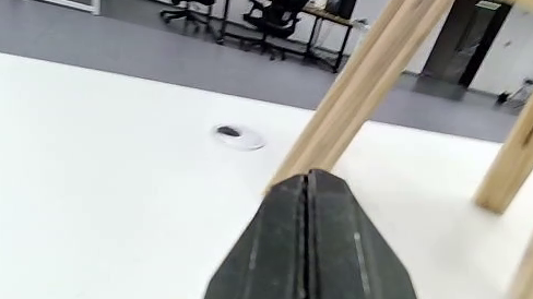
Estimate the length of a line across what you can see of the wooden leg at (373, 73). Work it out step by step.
Actual span ≈ 3.5 cm
Edges: (351, 58), (391, 85)
Apparent span = √((391 − 351)² + (85 − 58)²) = 48 px
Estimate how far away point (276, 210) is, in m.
0.072
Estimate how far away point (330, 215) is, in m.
0.068
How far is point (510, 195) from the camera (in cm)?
41.8
